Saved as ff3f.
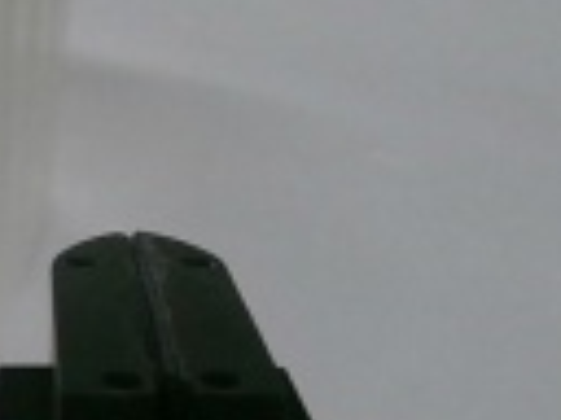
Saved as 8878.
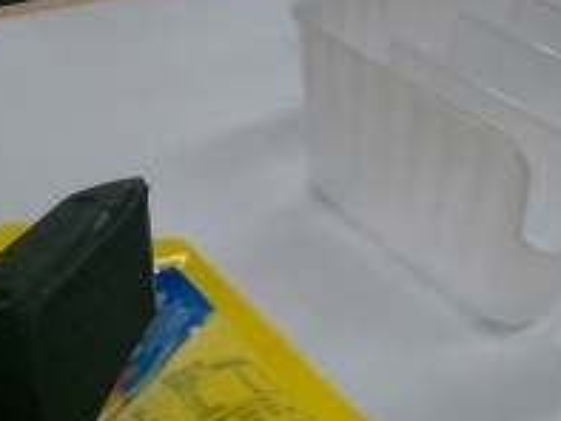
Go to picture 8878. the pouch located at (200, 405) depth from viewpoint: 18.7 centimetres
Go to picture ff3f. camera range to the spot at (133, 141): 22.9 centimetres
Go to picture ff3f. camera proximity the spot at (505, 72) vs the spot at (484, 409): the spot at (484, 409)
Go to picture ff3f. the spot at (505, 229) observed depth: 22.4 centimetres
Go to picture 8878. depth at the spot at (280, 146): 33.3 centimetres
